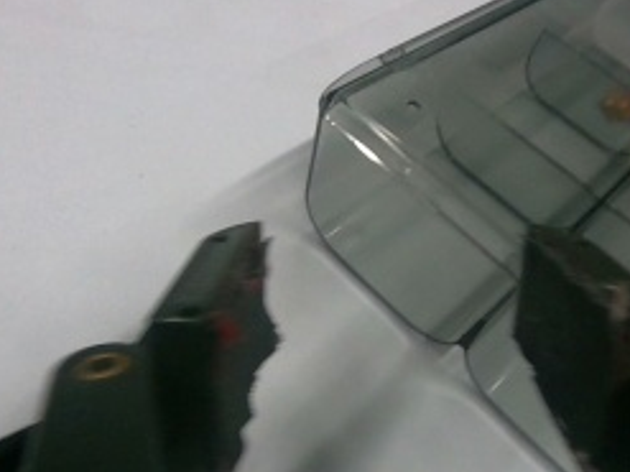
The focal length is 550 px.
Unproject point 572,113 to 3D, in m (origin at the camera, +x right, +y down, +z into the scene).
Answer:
(0.103, -0.049, 0.216)

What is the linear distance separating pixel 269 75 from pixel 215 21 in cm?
3.6

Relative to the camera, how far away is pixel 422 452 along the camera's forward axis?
0.432 ft

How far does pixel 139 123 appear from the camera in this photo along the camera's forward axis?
0.180m

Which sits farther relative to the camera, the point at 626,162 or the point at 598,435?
the point at 626,162

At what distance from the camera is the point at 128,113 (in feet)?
0.598

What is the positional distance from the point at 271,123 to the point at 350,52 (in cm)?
5.5

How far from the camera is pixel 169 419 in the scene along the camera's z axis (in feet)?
0.238

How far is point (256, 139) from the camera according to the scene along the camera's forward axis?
184 mm

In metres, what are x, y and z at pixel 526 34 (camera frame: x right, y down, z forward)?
(0.076, -0.072, 0.196)

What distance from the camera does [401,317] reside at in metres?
0.152

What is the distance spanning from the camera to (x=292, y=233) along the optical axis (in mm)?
164

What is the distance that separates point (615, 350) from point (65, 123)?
0.167 metres

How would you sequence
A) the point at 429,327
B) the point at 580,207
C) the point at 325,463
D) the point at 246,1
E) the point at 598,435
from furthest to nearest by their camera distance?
the point at 246,1 > the point at 580,207 > the point at 429,327 > the point at 325,463 > the point at 598,435

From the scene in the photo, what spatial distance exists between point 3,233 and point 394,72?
11.1 cm

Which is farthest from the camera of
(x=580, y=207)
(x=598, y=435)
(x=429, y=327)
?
(x=580, y=207)

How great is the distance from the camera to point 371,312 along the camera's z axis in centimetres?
15.2

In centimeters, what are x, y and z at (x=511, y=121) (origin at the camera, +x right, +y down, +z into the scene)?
(7.5, -4.4, 20.8)

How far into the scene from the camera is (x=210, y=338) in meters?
0.071

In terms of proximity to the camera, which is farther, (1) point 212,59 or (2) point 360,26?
(2) point 360,26

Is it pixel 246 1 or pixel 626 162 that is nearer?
pixel 626 162

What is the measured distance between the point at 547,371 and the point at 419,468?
67mm

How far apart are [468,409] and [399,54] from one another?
94 mm
